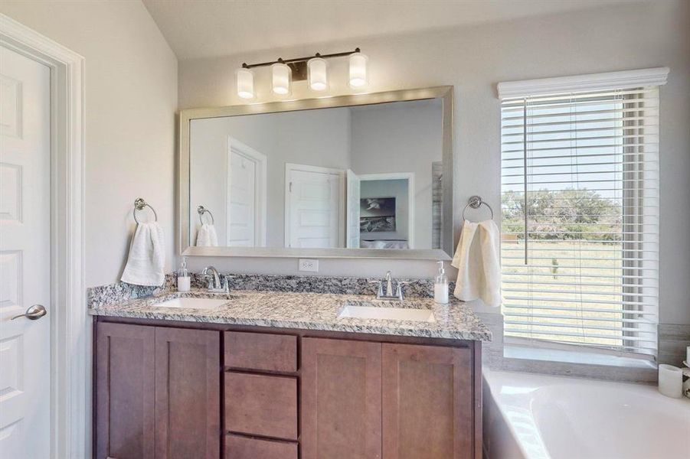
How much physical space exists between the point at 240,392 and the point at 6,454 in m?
0.93

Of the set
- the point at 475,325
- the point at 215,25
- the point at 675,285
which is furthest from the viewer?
the point at 215,25

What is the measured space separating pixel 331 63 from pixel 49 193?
1544 mm

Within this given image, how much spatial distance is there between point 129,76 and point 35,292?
115cm

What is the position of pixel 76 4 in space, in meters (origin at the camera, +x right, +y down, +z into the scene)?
(-1.21, -1.01, 1.45)

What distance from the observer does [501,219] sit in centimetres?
171

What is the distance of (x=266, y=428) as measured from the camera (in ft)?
4.40

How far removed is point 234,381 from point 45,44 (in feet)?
5.25

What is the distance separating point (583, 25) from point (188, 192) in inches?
93.2

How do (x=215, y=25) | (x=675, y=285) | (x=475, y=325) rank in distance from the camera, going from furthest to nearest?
(x=215, y=25)
(x=675, y=285)
(x=475, y=325)

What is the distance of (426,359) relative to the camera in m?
1.23

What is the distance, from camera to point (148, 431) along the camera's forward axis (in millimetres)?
1457

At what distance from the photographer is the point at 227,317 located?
138 centimetres

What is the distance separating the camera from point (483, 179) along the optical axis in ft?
5.63

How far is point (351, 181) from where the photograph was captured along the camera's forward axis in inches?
72.2

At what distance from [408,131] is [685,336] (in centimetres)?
163

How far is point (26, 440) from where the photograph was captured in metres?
1.35

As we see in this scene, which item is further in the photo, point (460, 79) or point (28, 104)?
point (460, 79)

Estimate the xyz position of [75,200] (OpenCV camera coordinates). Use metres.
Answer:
(-1.20, -0.13, 1.44)

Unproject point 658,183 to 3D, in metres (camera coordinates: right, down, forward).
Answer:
(1.50, -0.22, 1.54)

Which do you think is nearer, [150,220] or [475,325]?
[475,325]

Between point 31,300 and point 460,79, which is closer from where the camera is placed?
point 31,300

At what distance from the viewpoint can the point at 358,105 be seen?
1.84m
